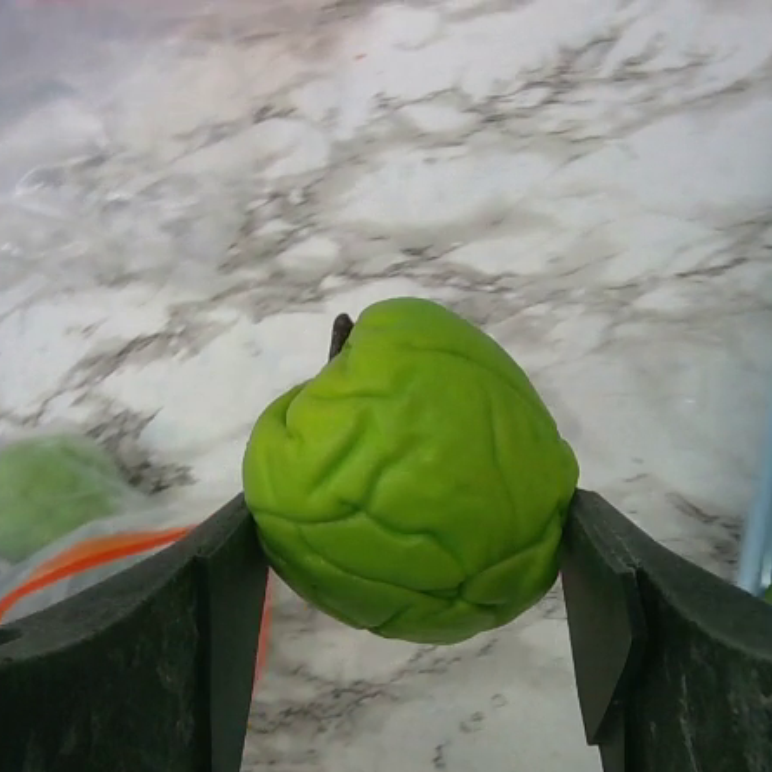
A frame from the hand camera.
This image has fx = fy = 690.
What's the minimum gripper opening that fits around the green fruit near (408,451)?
63 mm wide.
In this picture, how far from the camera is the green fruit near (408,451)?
It's about 117 mm away.
